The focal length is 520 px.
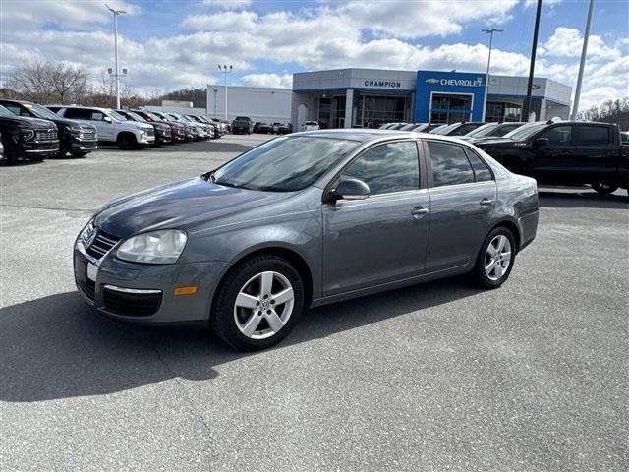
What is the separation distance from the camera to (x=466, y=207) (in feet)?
16.3

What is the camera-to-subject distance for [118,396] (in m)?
3.16

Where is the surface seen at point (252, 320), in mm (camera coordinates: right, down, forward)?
(-444, 598, 3729)

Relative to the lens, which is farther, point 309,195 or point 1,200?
point 1,200

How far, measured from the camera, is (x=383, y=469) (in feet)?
8.49

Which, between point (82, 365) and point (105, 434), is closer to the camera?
point (105, 434)

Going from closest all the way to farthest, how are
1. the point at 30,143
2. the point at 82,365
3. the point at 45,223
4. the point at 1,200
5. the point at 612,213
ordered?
the point at 82,365 → the point at 45,223 → the point at 1,200 → the point at 612,213 → the point at 30,143

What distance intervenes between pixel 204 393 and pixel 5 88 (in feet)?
210

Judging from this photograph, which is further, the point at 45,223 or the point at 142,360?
the point at 45,223

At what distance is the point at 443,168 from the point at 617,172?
10063mm

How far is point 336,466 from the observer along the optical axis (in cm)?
260

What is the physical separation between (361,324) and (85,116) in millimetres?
20856

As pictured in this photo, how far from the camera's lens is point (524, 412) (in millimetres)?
3160

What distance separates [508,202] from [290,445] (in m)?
3.73

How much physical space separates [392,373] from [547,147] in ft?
34.4

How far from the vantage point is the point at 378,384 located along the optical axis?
11.2 feet

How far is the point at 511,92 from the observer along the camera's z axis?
195 feet

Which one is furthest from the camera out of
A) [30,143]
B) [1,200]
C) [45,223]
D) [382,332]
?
[30,143]

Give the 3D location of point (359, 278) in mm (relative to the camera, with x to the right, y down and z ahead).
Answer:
(365, 349, 4281)

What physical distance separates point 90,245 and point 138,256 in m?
0.57

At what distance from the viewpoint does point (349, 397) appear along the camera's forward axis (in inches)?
128

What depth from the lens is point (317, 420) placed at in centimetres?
299

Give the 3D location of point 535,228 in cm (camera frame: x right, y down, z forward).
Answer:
(252, -8, 598)
